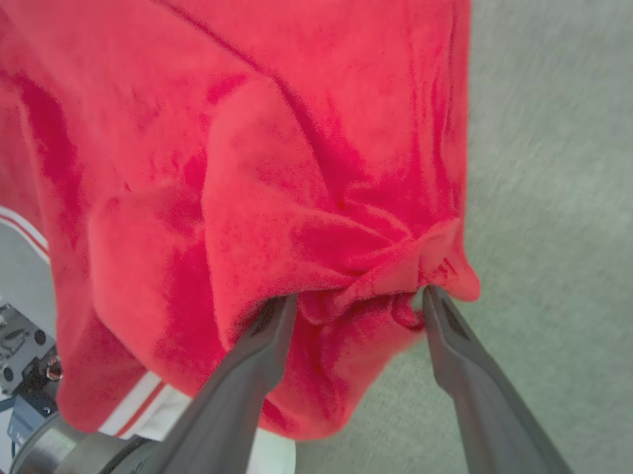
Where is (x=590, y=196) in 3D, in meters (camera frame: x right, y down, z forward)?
(0.109, -0.016, 0.118)

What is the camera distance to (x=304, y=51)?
5.28 inches

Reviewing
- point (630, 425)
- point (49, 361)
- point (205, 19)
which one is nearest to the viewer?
point (630, 425)

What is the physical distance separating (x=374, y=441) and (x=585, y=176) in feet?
0.50

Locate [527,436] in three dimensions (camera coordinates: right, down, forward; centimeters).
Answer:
(3.9, 3.8, 5.7)

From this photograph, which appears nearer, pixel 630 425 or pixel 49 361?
pixel 630 425

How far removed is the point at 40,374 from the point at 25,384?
2.7 centimetres

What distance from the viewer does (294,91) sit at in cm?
13.5

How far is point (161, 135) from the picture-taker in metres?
0.15

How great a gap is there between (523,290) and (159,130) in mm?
173

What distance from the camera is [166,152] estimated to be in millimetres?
154

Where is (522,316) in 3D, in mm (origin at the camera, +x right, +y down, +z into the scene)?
(85, 33, 127)

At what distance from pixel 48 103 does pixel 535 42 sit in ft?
0.78

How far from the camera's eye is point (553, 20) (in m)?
0.12

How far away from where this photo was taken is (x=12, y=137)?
0.629ft

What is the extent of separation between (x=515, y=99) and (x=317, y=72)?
0.08 m

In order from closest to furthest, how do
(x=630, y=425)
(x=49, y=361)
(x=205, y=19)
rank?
1. (x=630, y=425)
2. (x=205, y=19)
3. (x=49, y=361)

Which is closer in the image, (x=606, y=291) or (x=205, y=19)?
(x=606, y=291)

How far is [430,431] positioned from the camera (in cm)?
14.8

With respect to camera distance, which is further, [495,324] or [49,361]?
[49,361]

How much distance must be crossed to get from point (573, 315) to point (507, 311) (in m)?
0.03

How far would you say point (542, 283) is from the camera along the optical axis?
12.4cm

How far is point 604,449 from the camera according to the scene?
0.361ft
